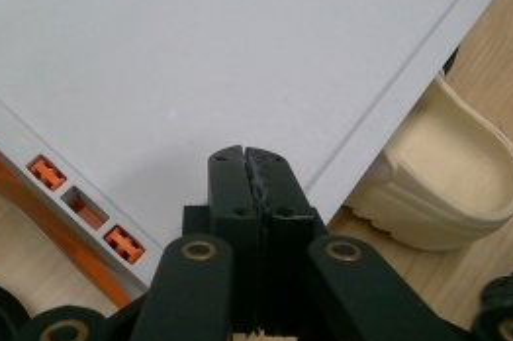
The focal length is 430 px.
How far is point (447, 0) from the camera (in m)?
0.15
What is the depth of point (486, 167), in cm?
25.9
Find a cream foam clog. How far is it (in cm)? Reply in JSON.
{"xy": [439, 193], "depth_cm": 24.2}
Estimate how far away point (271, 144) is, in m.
0.12
